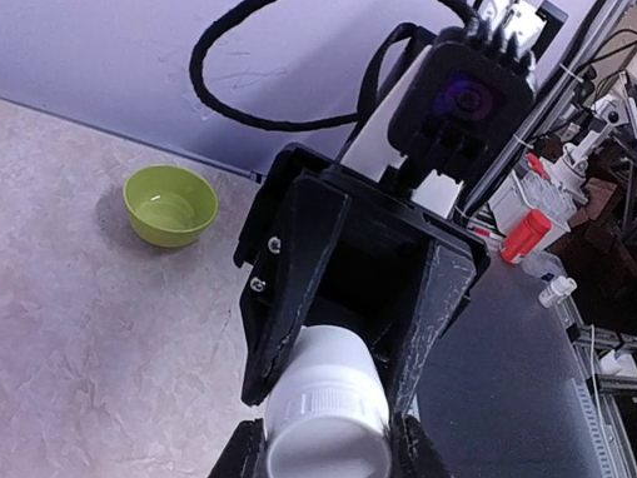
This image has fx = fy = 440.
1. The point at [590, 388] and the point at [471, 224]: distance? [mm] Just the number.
388
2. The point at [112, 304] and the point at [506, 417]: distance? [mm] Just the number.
501
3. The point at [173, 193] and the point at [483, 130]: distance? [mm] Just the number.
460
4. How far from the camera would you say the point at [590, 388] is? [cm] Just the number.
63.6
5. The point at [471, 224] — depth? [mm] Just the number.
832
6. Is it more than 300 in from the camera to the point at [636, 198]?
no
